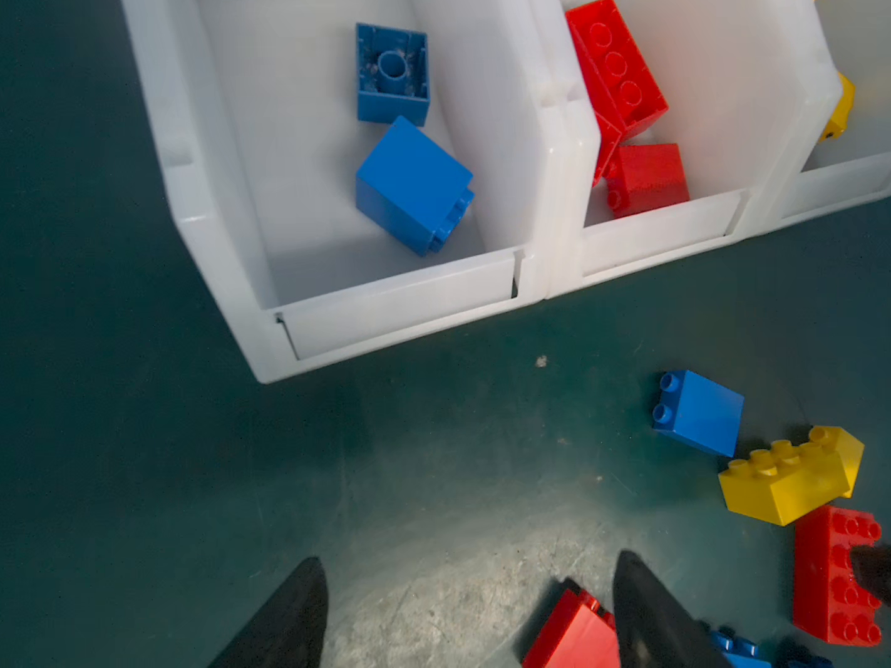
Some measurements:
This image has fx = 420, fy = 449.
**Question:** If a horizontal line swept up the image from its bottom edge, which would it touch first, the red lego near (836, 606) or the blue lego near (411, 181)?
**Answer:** the red lego

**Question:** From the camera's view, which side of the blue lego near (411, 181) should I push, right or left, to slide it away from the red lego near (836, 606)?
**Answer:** right

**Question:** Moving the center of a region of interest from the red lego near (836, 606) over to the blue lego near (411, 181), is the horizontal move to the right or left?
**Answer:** left

